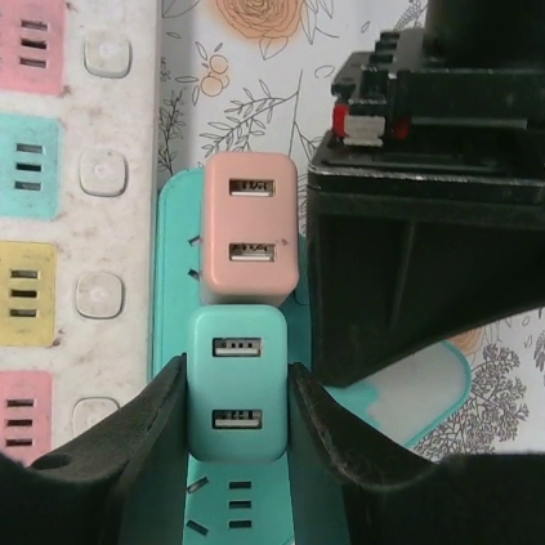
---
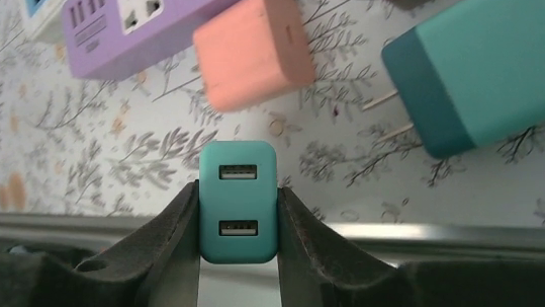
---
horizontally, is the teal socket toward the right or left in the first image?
left

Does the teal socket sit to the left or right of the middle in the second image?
right

